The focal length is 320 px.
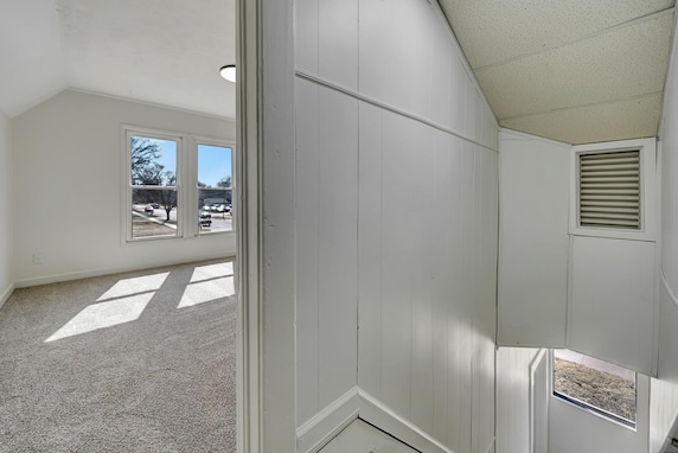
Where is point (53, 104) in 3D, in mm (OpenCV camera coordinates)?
(-3381, -1441, 3729)

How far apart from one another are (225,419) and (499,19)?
2611mm

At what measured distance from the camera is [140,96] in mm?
4181

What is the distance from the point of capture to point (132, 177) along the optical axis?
4.42 m

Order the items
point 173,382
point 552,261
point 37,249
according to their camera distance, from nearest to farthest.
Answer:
point 173,382, point 552,261, point 37,249

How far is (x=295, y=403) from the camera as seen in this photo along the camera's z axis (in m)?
1.03

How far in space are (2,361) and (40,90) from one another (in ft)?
9.01

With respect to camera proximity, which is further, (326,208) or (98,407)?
(98,407)

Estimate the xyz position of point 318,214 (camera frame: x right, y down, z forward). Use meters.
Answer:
(-0.07, -0.04, 1.09)

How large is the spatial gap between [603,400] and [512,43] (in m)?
4.13

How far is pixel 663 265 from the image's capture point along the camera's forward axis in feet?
6.08

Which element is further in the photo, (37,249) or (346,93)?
(37,249)

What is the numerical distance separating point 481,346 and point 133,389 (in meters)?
2.37

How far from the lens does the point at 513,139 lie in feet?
8.28

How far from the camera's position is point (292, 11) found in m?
0.96

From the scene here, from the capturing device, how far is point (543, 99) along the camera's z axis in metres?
2.12

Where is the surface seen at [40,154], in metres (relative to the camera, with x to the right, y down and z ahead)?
(-3.48, -0.84, 3.67)

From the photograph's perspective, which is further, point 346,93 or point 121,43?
point 121,43

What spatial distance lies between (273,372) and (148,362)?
181 centimetres

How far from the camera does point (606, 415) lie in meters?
3.67

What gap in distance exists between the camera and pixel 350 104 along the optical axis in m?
1.20

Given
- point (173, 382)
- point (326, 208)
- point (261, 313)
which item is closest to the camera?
point (261, 313)

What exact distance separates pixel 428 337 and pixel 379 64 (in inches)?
53.7
